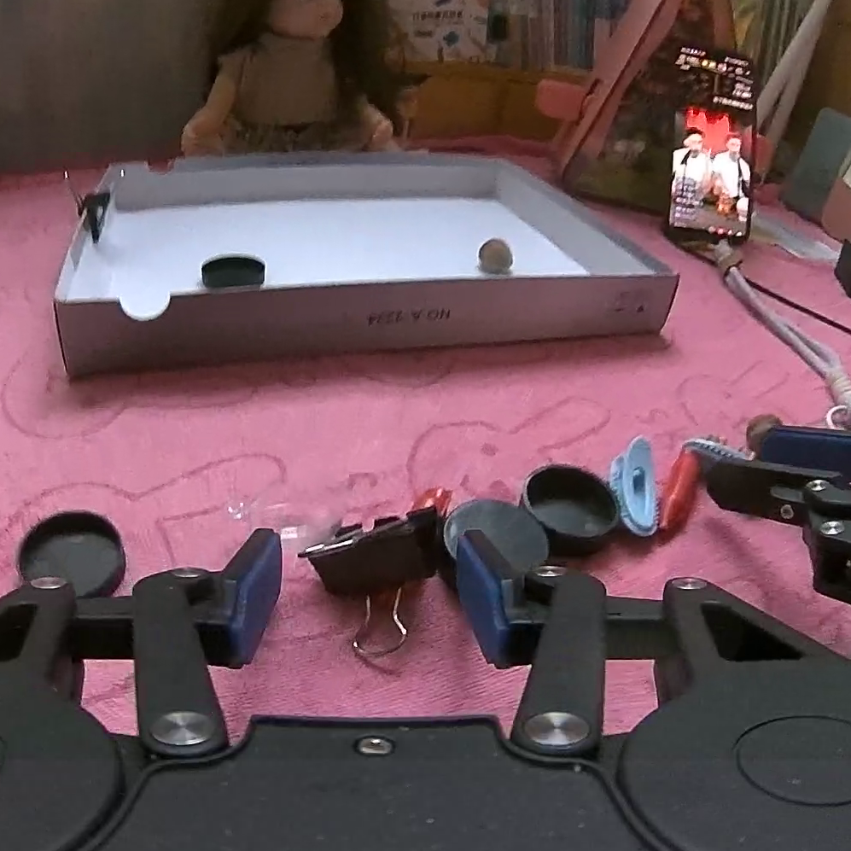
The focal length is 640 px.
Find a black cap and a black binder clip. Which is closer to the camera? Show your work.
Black cap: pixel (233, 271), depth ~ 32.9 cm
Black binder clip: pixel (378, 557), depth ~ 16.0 cm
Compare the depths: 16.0 < 32.9
Closer: black binder clip
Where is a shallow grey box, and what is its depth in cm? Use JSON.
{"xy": [361, 327], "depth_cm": 27.3}
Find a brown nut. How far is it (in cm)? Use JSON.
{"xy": [493, 254], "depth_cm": 36.8}
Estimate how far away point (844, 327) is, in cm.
36.9
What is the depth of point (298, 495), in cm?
20.8
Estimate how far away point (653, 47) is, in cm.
44.6
